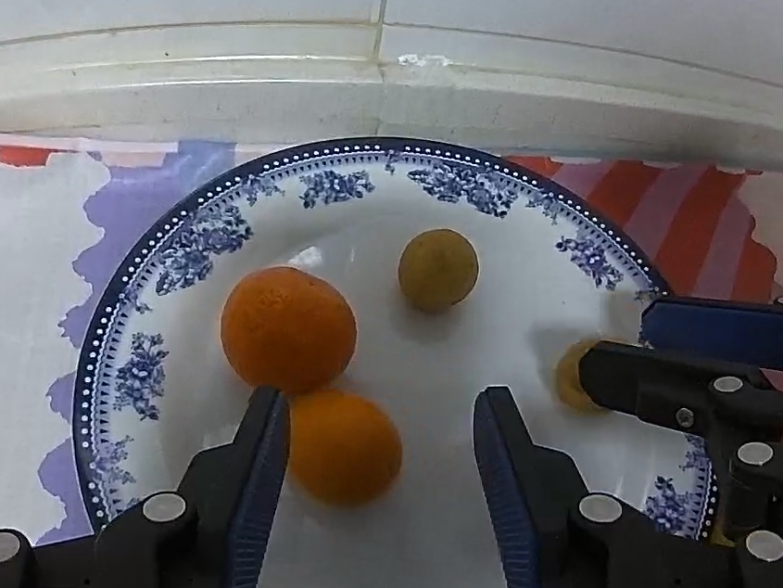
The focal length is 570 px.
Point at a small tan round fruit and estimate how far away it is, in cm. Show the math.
Position in the image: (436, 265)
Opposite edges: (400, 288), (474, 251)
Size in pixels = √((474 − 400)² + (288 − 251)²) = 83 px
Physical size ≈ 2.8 cm
Depth = focal length × physical size / size in pixels = 570 × 2.8 / 83 = 19.2 cm
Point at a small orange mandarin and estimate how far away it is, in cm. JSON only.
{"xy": [344, 441], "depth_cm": 14.6}
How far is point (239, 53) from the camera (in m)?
0.212
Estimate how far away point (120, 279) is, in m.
0.180
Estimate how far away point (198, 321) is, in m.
0.181
